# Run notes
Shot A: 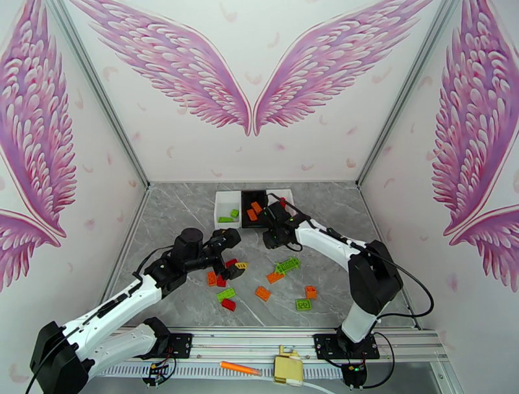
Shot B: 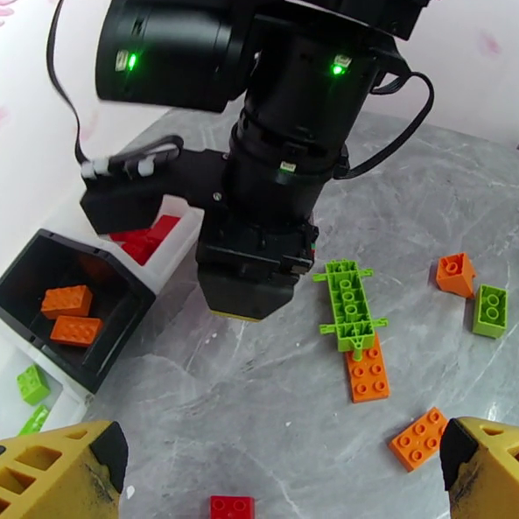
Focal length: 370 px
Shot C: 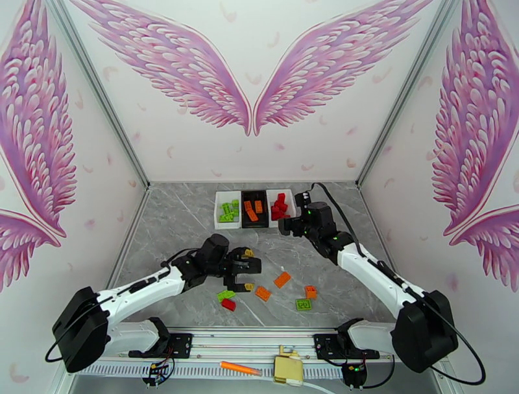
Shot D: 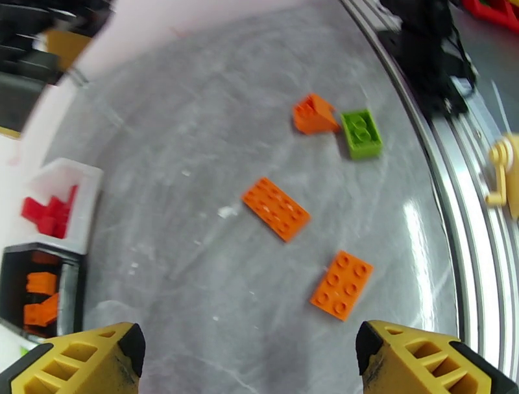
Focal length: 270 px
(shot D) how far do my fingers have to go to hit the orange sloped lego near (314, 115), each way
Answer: That's 6.1 cm right, 4.6 cm up and 21.3 cm forward.
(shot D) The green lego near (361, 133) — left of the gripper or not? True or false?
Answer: false
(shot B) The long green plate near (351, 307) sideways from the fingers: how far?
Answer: Estimate: 5.8 cm right.
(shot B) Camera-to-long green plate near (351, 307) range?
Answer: Looks like 32.7 cm.
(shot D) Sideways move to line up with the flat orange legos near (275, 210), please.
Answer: I'd say 2.0 cm right.
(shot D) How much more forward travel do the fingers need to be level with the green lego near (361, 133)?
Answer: Roughly 18.8 cm ahead of the tips.
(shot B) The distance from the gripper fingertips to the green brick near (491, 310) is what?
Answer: 30.3 cm.
